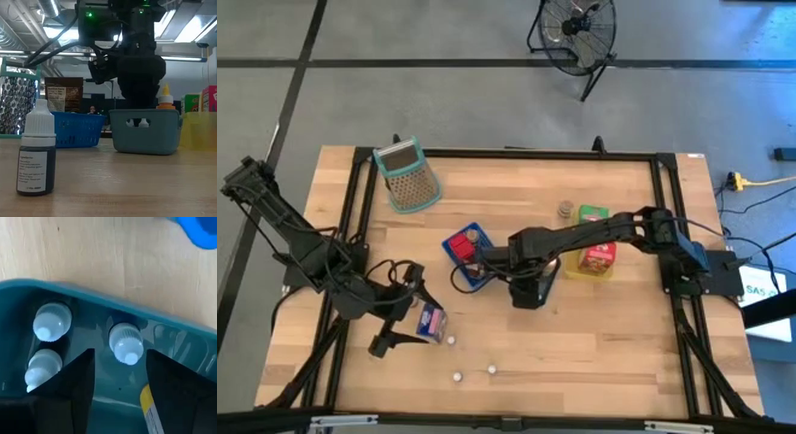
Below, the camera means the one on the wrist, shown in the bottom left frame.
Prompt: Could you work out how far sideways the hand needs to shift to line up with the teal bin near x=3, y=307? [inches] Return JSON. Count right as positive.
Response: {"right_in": -2.2}

